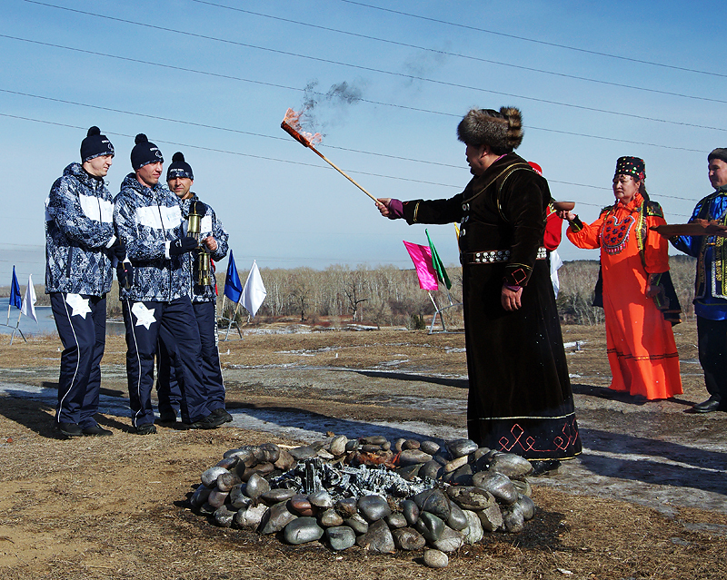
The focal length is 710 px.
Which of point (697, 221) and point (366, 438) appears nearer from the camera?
point (366, 438)

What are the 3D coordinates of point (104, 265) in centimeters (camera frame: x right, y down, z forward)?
(-214, -20, 587)

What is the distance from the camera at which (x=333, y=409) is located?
7203 mm

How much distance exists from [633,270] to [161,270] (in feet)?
15.8

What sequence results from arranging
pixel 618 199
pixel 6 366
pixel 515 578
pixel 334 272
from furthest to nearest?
1. pixel 334 272
2. pixel 6 366
3. pixel 618 199
4. pixel 515 578

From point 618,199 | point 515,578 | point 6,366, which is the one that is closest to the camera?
point 515,578

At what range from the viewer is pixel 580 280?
4725 cm

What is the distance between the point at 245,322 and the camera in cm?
4322

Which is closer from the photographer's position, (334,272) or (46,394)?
(46,394)

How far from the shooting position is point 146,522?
11.8ft

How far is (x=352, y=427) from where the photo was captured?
240 inches

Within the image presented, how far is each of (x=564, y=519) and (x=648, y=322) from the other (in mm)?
4471

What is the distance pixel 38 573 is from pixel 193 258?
3747 mm

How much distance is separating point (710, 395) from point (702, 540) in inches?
184

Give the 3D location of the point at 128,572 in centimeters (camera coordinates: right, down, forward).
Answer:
(-96, 116, 291)

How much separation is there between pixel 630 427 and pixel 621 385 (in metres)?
1.66

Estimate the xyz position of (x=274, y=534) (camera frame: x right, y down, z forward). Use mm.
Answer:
(-423, 1166, 3389)

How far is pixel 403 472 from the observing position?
13.3ft

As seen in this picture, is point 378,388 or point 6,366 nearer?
point 378,388

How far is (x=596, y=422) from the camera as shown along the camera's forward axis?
6.39 meters

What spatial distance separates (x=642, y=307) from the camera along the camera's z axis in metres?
7.50

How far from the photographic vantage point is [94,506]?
3.88 meters

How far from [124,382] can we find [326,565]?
8.39 meters
